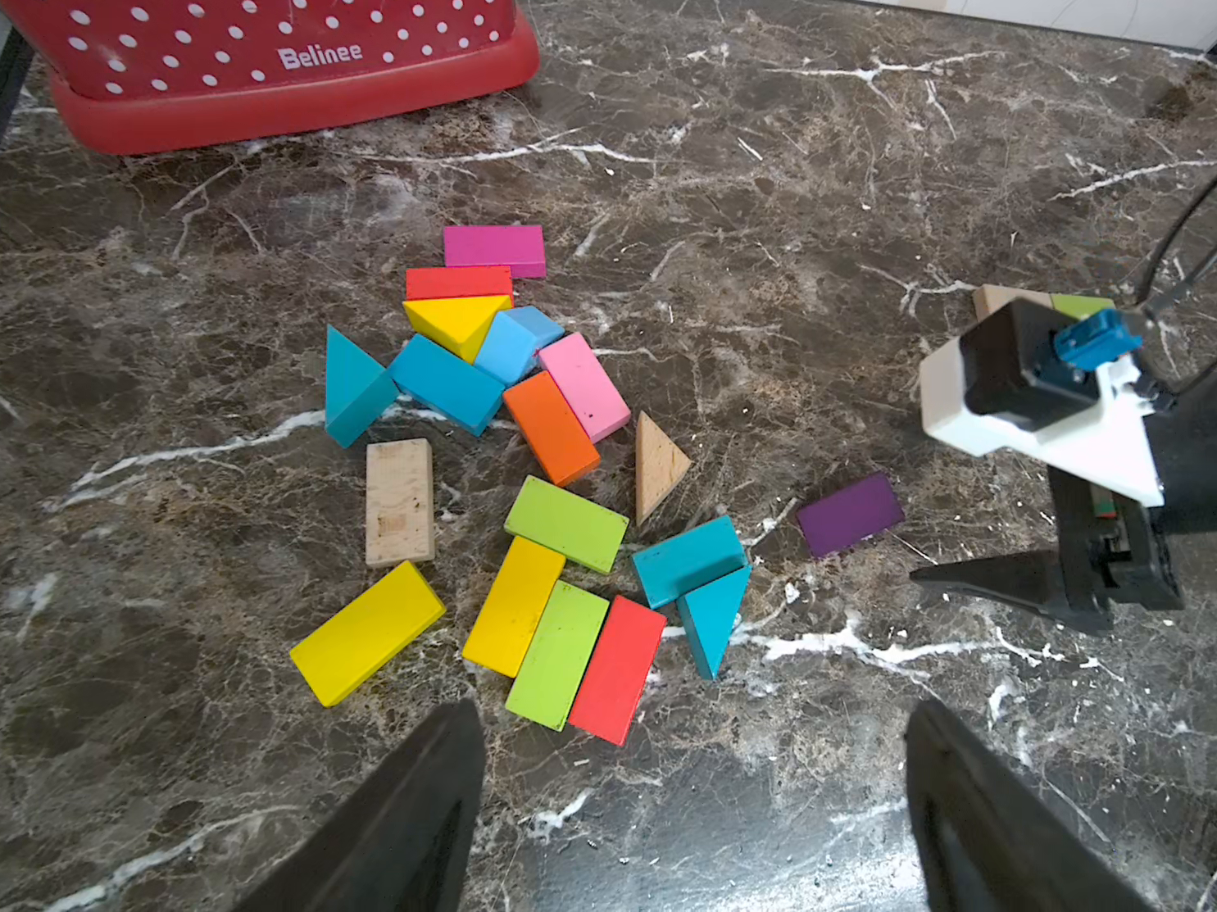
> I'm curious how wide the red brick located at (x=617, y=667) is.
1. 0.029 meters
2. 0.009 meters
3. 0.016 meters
1.
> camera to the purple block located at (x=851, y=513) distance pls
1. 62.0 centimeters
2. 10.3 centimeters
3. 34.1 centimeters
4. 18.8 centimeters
3.
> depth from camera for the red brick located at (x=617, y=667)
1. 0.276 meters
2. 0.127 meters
1.
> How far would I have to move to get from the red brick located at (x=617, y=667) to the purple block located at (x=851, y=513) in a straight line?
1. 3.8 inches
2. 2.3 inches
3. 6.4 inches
3.
